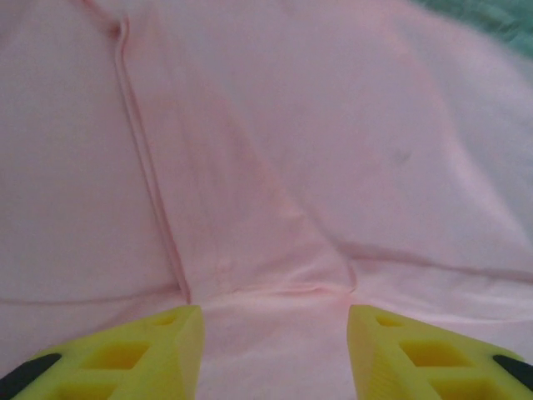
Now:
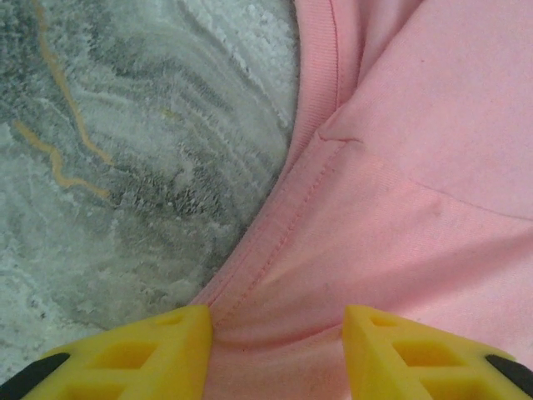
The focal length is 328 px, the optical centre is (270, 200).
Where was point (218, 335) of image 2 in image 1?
moved
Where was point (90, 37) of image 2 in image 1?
out of view
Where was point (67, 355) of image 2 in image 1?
on the gripper
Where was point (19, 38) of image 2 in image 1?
out of view
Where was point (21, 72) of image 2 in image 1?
out of view
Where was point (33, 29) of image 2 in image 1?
out of view
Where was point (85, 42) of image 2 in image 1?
out of view
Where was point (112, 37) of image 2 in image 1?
out of view
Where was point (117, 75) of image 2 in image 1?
out of view
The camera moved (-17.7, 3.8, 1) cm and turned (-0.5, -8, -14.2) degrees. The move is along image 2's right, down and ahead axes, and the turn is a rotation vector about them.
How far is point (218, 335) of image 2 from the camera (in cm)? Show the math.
Match in image 1: it moved, so can't triangulate
Estimated depth ≈ 9.8 cm
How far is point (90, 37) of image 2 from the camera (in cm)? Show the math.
Match in image 1: out of view, so can't triangulate
Estimated depth ≈ 8.6 cm
